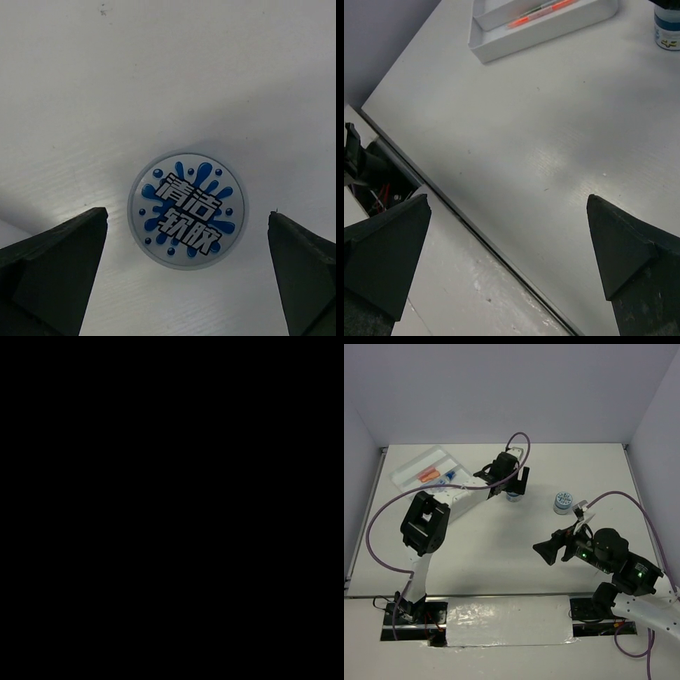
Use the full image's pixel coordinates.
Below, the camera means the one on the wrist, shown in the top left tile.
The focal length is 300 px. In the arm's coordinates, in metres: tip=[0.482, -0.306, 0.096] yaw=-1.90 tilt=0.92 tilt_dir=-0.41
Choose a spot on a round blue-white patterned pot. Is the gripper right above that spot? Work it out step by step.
Round blue-white patterned pot: at (187, 210)
Spot straight below the gripper: (184, 216)
Offset right in the picture: about 0.001 m
Offset up in the picture: about 0.003 m
Picture right, in the arm's axes = (cos(yaw), sin(yaw)) = (cos(-1.90), sin(-1.90)) = (-0.323, -0.946)
Picture up, in the arm's axes = (-sin(yaw), cos(yaw)) = (0.946, -0.323)
Move = offset right * picture right + offset up * picture up = 0.001 * (-0.323, -0.946) + 0.003 * (0.946, -0.323) = (0.003, -0.002) m
Target = tip + move = (0.482, -0.306) + (0.003, -0.002) = (0.485, -0.308) m
Length of the move = sqrt(0.003^2 + (-0.002)^2) = 0.004 m
Lined up (within 0.02 m)? 0.004 < 0.02, so yes
